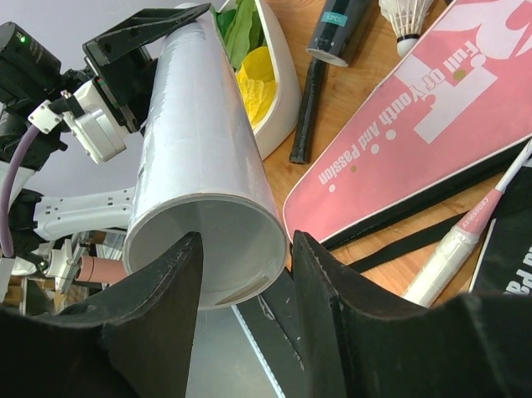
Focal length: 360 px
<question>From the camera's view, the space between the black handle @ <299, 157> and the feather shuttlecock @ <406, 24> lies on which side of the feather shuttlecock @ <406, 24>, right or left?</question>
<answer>left</answer>
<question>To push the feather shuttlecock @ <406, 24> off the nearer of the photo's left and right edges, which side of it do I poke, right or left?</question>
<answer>left</answer>
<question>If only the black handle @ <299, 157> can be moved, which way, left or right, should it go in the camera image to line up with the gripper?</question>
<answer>left</answer>
